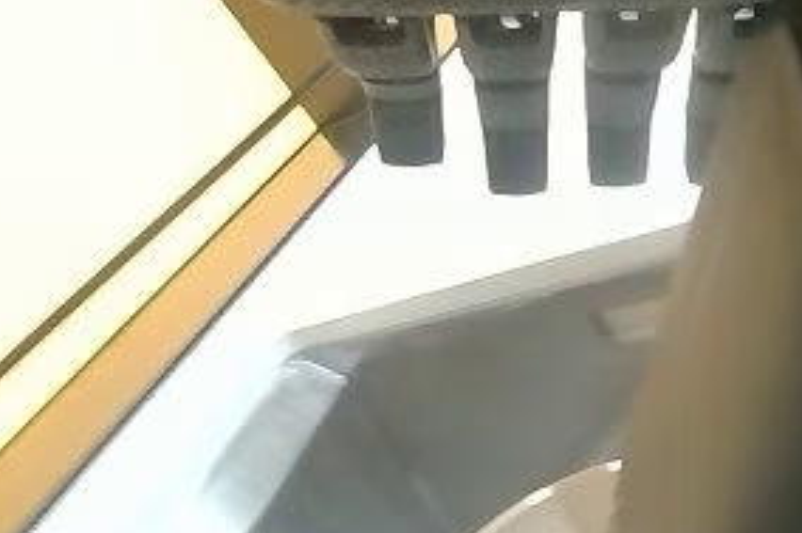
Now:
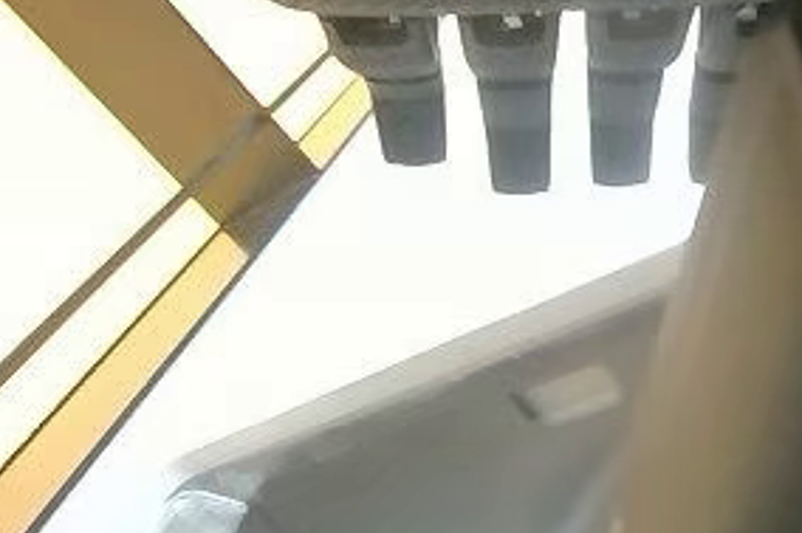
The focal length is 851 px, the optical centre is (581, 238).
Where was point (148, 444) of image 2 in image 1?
[259, 317]
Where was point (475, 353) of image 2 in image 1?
[561, 274]
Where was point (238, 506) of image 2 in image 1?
[339, 378]
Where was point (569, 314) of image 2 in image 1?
[649, 250]
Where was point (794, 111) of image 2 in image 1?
on the gripper
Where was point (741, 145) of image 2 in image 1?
on the gripper
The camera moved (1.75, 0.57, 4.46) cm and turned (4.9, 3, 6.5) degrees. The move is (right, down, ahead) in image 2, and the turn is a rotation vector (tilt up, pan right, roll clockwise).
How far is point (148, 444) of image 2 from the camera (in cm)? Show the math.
Same point in image 1: (259, 317)
Lens distortion: small
With the camera's turn undone = (259, 317) rotated by (-4.9, -3, -6.5) degrees = (218, 434)
Disparity in x = 218 - 148 = 70 px
Pixels from centre = 218 - 581 = -363 px
Depth = (focal length * move right - pixels from centre * move ahead) / disparity = (851 * 1.75 - (-363) * 4.46) / 70 = (1489.25 - (-1618.98)) / 70 = 3108.23 / 70 = 44.4 cm
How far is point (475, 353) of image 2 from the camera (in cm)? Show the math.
Same point in image 1: (561, 274)
Lens distortion: small
With the camera's turn undone = (561, 274) rotated by (-4.9, -3, -6.5) degrees = (524, 352)
Disparity in x = 524 - 475 = 49 px
Pixels from centre = 524 - 581 = -57 px
Depth = (focal length * move right - pixels from centre * move ahead) / disparity = (851 * 1.75 - (-57) * 4.46) / 49 = (1489.25 - (-254.22)) / 49 = 1743.47 / 49 = 35.6 cm
